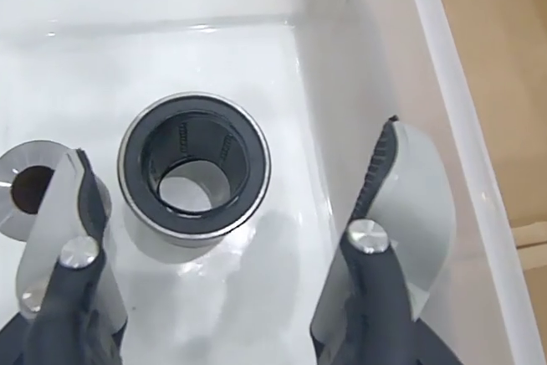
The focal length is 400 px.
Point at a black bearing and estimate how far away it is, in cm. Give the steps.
Pixel: (143, 166)
Edge pixels: (127, 129), (259, 204)
Apparent size = √((259 − 127)² + (204 − 129)²) = 152 px
Physical size ≈ 5.2 cm
Distance from the camera = focal length × physical size / apparent size = 400 × 5.2 / 152 = 13.7 cm
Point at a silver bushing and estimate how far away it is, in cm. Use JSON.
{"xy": [5, 199], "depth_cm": 14.4}
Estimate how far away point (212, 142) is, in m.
0.157
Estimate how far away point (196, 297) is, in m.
0.190
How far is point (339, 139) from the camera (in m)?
0.200
